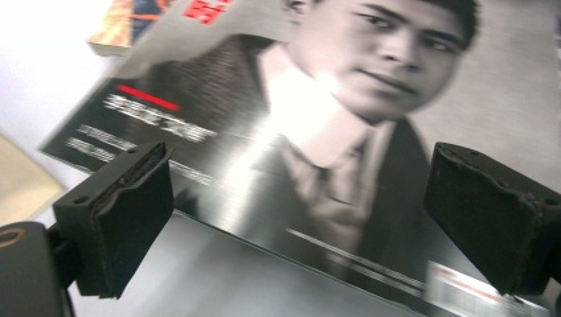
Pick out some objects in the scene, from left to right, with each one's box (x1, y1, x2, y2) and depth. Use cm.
- beige object: [0, 135, 62, 226]; 13.7 cm
- colorful book: [89, 0, 173, 55]; 16.3 cm

